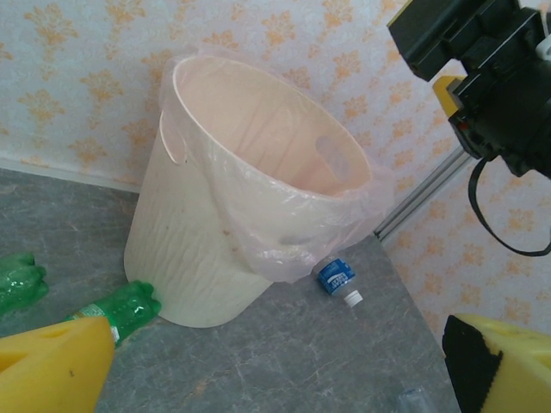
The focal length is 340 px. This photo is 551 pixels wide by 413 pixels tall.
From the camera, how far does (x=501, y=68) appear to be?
0.703 ft

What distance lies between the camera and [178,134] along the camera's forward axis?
0.320 m

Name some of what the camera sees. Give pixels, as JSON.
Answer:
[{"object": "blue-labelled clear bottle", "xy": [337, 280]}]

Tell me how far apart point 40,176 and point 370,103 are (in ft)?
1.970

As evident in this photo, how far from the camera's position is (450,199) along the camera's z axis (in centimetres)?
84.6

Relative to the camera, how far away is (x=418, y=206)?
90.2 cm

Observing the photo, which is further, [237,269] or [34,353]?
[237,269]

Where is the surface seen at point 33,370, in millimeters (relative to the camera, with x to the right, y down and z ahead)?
(-48, 33, 67)

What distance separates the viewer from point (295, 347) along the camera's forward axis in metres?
0.552

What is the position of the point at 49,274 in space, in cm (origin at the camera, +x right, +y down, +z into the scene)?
(-29.2, 8.8, 44.1)

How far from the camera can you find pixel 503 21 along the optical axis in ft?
0.689

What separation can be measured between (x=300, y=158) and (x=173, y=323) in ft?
1.014

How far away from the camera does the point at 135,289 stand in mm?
429

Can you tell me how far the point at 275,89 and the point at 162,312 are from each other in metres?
0.357

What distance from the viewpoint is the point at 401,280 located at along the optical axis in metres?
0.848

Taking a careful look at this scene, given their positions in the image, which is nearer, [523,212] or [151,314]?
[151,314]

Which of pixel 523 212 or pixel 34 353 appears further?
pixel 523 212

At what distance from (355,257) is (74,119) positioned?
2.124ft
